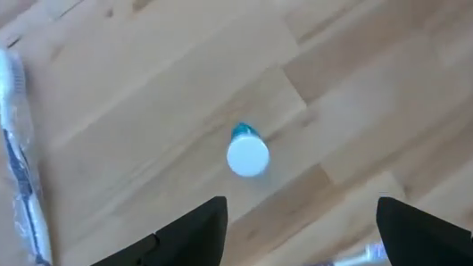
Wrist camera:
[request] Hooking the dark handle and towing it leftward across the picture would take it which way, toward the centre or away from the centre?
[reply] Away from the centre.
[request] If a vertical line through the gripper splits the frame and I delete the piece lacking the dark handle, is it the left or right piece that gets deleted?
[reply] Right.
